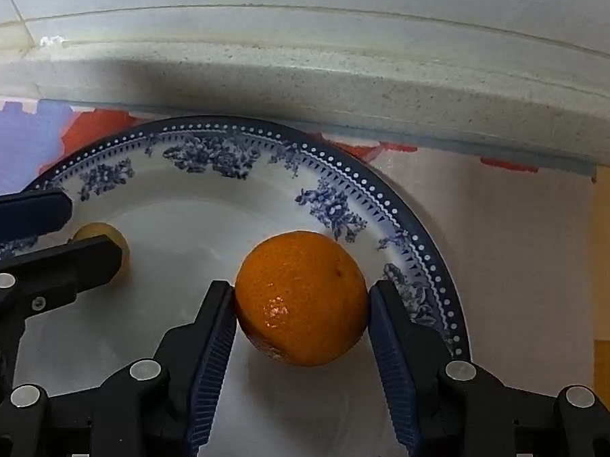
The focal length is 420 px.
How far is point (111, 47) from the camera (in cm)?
19.1
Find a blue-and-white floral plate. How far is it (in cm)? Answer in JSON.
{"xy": [404, 215], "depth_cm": 14.9}
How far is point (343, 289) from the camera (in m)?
0.11
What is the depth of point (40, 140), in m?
0.21
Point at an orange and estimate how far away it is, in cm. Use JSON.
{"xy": [301, 296], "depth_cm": 10.7}
